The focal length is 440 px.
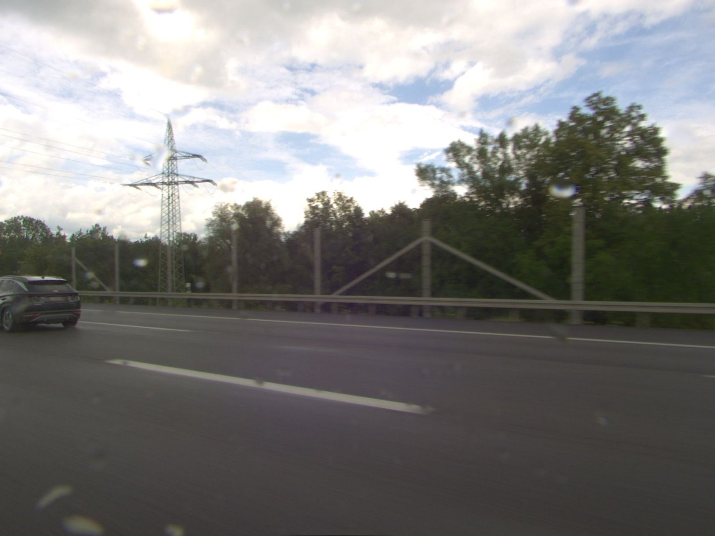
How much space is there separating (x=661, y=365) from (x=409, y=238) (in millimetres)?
40062

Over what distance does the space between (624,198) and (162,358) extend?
40565 millimetres

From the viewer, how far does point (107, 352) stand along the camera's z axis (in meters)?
8.85

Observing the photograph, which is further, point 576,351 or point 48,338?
point 48,338

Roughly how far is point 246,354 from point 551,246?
3365cm

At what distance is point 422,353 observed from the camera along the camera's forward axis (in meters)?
8.97

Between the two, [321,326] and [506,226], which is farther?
[506,226]

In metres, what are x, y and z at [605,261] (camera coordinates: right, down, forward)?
(15.84, -0.43, 29.07)

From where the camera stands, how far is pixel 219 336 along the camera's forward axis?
37.5ft

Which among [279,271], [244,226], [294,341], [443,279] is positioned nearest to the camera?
[294,341]

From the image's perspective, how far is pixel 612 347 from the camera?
10.2 metres

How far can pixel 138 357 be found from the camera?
8.19 m

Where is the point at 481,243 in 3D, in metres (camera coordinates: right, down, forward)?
(10.62, -1.98, 38.32)

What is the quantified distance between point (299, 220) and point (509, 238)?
80.0 ft

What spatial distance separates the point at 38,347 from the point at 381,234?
4210 cm

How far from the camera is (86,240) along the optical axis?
245 feet

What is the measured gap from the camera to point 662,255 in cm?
3148

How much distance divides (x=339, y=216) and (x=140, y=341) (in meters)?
49.1

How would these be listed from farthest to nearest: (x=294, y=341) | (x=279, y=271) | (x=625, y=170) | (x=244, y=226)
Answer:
(x=279, y=271) > (x=244, y=226) > (x=625, y=170) > (x=294, y=341)

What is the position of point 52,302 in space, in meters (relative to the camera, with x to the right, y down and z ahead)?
(-8.39, 0.91, 11.59)

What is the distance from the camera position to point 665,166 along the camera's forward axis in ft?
118

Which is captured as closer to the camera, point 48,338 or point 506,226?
point 48,338

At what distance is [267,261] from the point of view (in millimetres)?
49963
